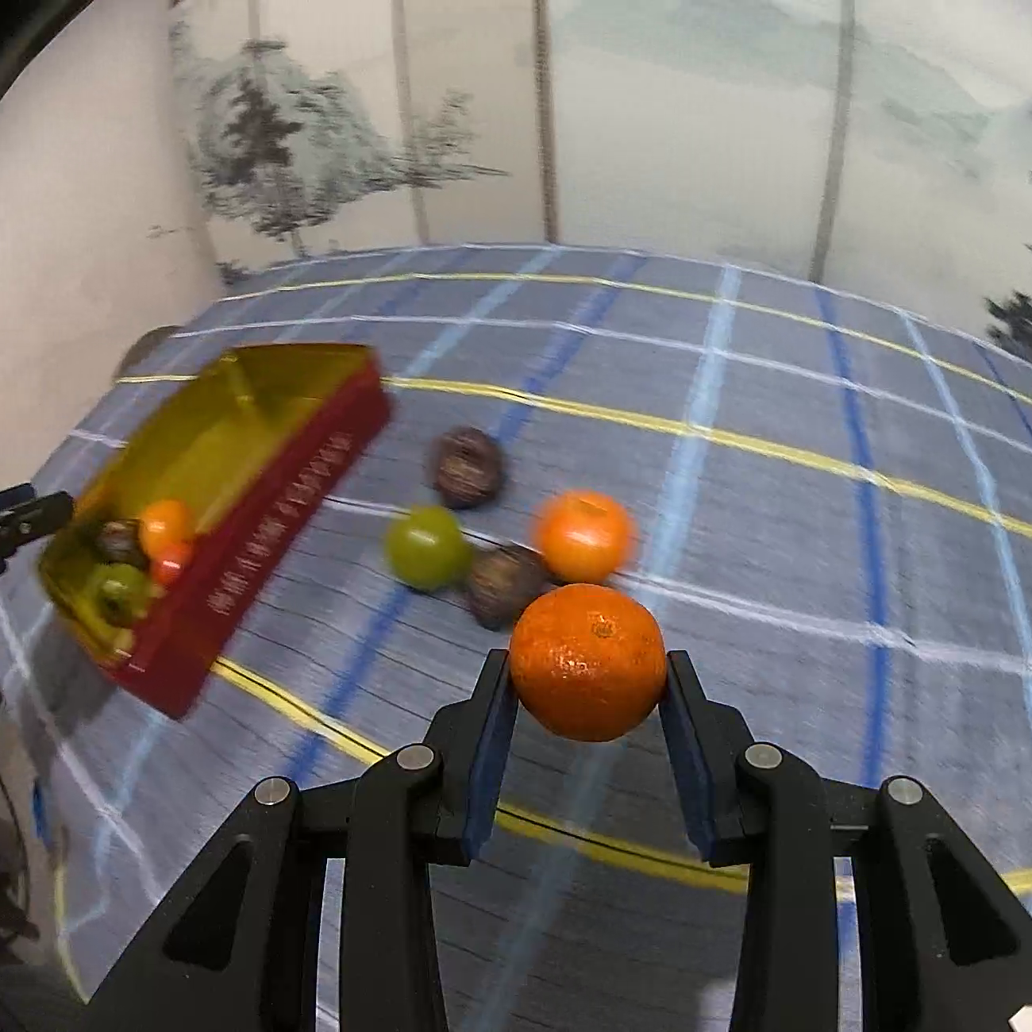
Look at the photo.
Operator: Verify: width of the mandarin > 0.08 meters? Answer yes or no.
Robot: no
Operator: Could you check which is nearer to the camera, the green fruit or the bench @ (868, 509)?
Robot: the green fruit
Operator: what is distance between the bench and the green fruit @ (425, 548)
Robot: 0.224 meters
